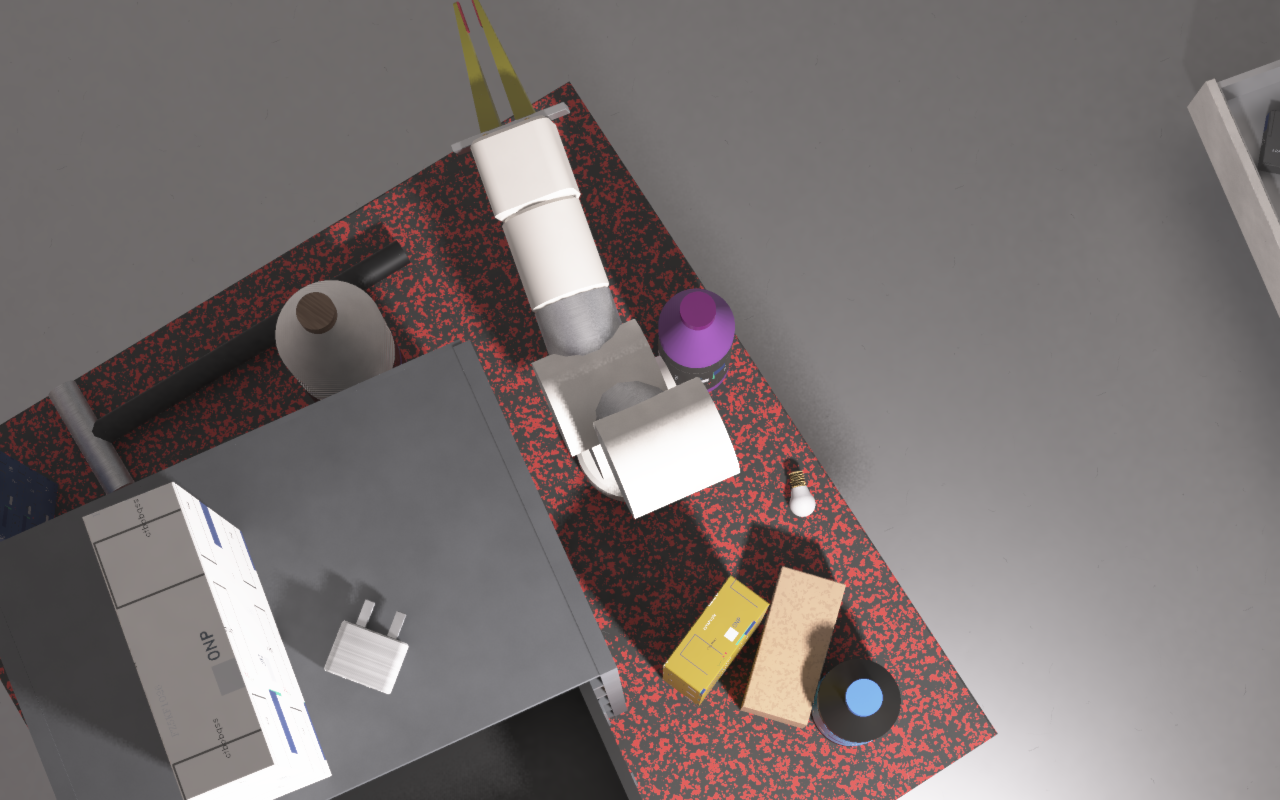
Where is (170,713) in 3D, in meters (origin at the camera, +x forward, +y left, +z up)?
(1.253, 0.262, -0.175)

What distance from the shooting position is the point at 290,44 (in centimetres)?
291.4

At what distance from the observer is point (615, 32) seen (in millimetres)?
2914

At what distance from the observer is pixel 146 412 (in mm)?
2017

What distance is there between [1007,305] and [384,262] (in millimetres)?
1062

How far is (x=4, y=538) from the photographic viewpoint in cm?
187.7

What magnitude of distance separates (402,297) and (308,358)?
0.939 feet

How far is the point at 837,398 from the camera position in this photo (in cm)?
282.0

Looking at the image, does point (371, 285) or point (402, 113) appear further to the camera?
point (402, 113)

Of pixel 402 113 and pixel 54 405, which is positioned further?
pixel 402 113

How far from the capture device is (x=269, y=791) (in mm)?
1391

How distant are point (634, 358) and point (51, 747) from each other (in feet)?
1.645

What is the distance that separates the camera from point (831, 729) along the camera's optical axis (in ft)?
6.174

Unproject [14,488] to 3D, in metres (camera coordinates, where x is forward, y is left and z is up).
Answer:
(1.895, 0.528, -0.075)

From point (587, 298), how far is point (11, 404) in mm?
1374

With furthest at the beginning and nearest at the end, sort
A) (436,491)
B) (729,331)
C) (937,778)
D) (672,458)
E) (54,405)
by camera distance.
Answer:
(937,778) → (54,405) → (729,331) → (672,458) → (436,491)

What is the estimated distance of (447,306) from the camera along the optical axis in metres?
2.057
